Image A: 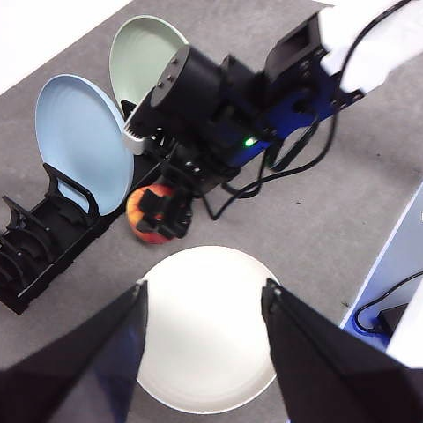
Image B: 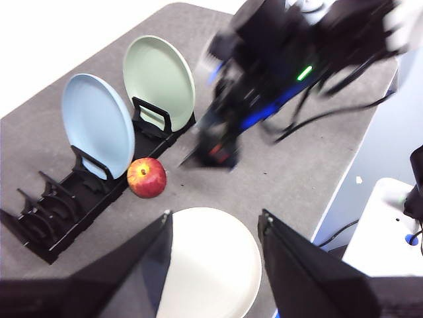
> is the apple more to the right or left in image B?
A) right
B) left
B) left
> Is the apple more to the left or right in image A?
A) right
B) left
B) left
